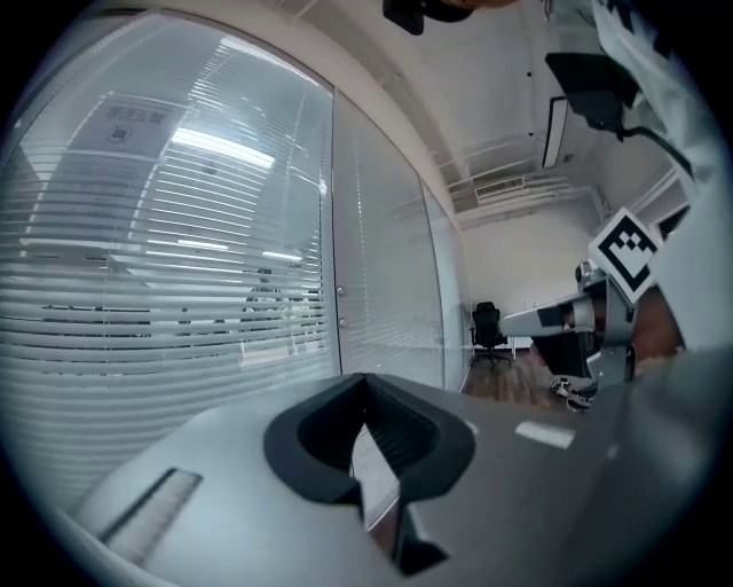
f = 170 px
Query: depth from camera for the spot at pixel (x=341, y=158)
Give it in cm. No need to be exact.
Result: 50 cm
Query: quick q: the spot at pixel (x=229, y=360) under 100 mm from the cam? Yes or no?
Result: no
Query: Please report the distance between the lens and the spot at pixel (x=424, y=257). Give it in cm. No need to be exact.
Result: 94 cm
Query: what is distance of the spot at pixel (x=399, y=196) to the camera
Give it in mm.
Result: 802 mm
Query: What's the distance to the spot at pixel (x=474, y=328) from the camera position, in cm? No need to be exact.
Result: 206 cm
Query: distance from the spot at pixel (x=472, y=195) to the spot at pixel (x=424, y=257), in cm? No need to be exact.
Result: 212 cm
